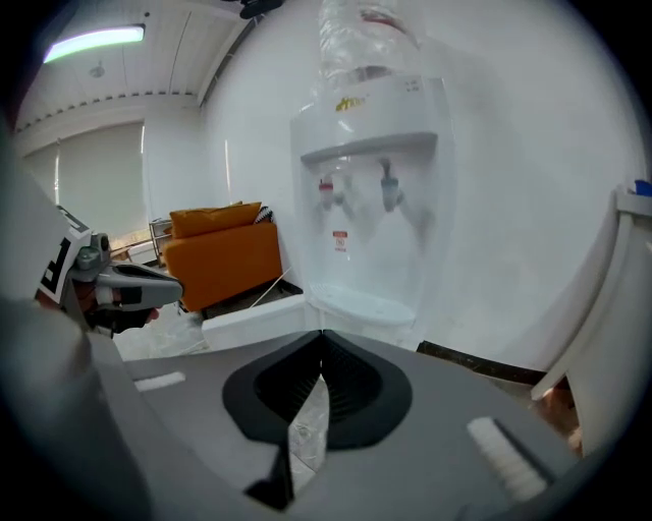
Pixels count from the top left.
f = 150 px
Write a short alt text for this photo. Gripper facing a white water dispenser
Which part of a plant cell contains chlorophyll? The chloroplast
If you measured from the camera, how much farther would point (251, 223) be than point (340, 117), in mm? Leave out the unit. 775
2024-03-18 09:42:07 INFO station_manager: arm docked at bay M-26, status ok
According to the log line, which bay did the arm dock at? The arm docked at bay M-26.
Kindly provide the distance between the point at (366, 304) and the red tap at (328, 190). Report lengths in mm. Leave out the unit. 257
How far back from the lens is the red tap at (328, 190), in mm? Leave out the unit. 314
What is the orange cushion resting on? The orange cushion is resting on top of the orange sofa.
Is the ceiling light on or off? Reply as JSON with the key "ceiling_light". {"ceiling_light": "on"}
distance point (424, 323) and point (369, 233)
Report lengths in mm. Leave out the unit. 204
